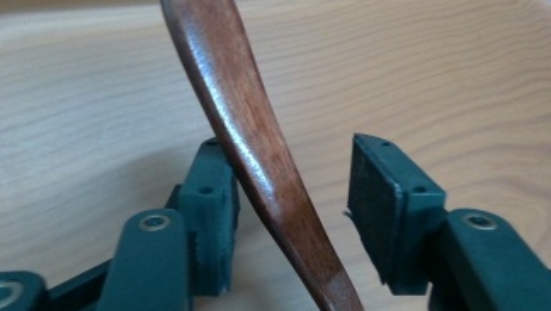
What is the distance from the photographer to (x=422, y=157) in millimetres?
164

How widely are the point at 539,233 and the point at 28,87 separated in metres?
0.225

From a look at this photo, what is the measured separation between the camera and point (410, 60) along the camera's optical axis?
0.598 ft

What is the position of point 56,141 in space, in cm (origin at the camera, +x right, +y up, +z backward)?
(-6.0, 0.4, -10.0)

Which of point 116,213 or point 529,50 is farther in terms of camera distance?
point 529,50

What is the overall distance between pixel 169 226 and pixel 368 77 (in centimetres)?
12.5

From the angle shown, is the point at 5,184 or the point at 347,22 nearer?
the point at 5,184

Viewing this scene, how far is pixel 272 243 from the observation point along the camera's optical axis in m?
0.119

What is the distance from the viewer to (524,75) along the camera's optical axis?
0.227 meters

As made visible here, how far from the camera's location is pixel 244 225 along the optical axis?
11.7 centimetres

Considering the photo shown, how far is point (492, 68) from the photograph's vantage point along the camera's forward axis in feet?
0.701

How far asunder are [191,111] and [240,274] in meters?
0.054

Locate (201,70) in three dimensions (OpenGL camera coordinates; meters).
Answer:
(-0.014, 0.016, -0.069)

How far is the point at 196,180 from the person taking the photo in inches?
2.98

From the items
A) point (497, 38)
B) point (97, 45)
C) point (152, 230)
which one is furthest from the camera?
point (497, 38)

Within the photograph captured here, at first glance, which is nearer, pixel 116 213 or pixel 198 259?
pixel 198 259

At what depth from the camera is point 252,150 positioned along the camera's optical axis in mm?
76

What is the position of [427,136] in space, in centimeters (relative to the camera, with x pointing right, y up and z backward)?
(6.9, 0.8, -17.0)

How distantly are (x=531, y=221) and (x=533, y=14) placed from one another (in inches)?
6.33

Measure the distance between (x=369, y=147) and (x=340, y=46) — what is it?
82mm

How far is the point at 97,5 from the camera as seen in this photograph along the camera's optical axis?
117 mm

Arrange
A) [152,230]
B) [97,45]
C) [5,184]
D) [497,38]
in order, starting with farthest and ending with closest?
[497,38], [97,45], [5,184], [152,230]

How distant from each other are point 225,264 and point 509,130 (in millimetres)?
189
